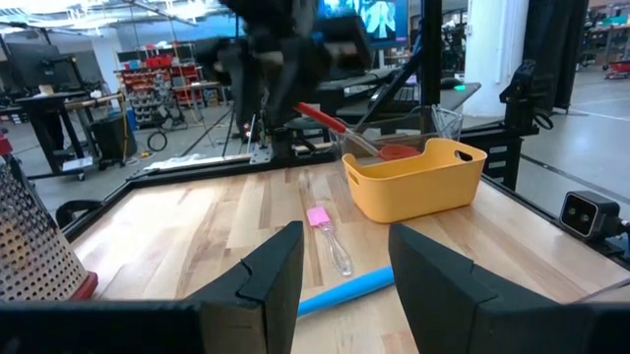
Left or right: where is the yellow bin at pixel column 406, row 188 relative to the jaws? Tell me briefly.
My answer: right.

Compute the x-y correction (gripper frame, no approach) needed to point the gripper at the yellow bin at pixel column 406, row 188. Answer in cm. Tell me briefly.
Move 11.6cm right and 11.3cm down.

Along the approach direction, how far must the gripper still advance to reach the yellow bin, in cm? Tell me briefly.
33.4cm forward.

